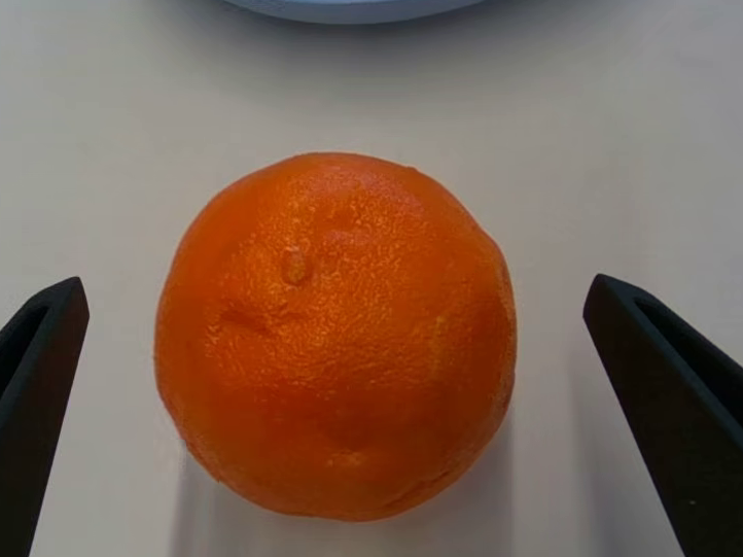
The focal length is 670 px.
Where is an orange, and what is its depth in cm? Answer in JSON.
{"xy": [338, 348], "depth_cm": 10.7}
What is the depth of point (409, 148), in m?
0.200
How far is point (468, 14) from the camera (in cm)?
21.3
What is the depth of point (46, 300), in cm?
11.1
